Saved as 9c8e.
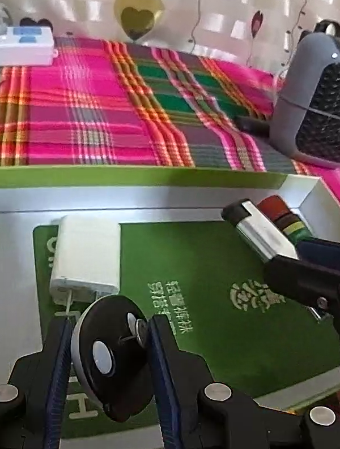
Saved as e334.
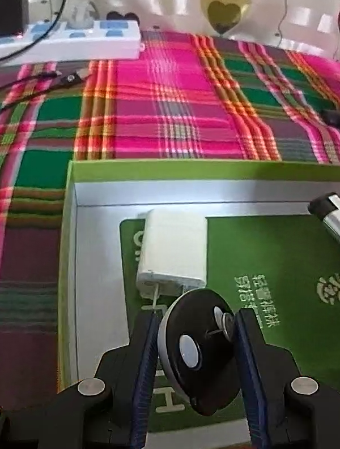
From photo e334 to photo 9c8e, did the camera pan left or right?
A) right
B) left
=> A
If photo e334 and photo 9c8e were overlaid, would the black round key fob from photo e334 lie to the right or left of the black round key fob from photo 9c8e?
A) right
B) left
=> A
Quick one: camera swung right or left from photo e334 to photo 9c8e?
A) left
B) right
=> B
